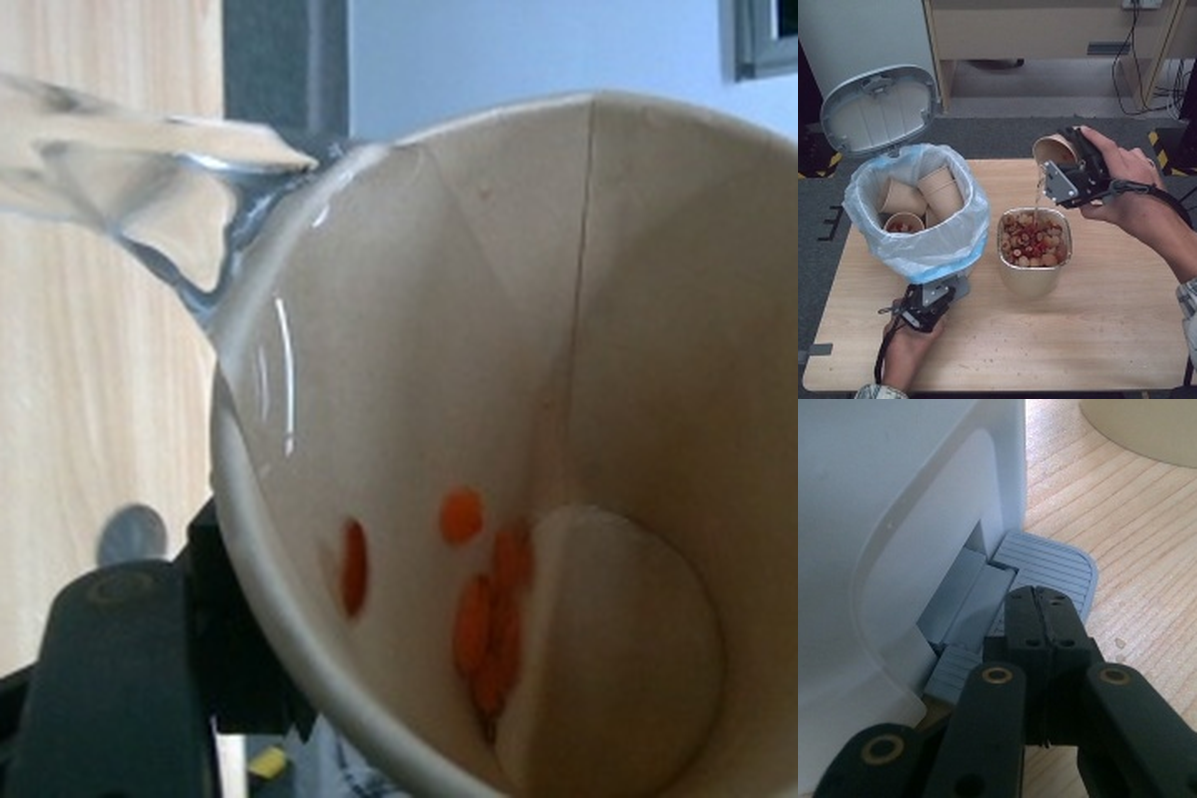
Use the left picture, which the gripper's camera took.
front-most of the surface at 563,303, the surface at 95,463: The surface at 563,303
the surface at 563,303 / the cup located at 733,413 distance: 36 mm
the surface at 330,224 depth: 89 mm
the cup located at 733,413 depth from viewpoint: 119 mm
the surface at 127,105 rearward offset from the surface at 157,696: 381 mm
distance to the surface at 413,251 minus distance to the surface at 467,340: -22 mm
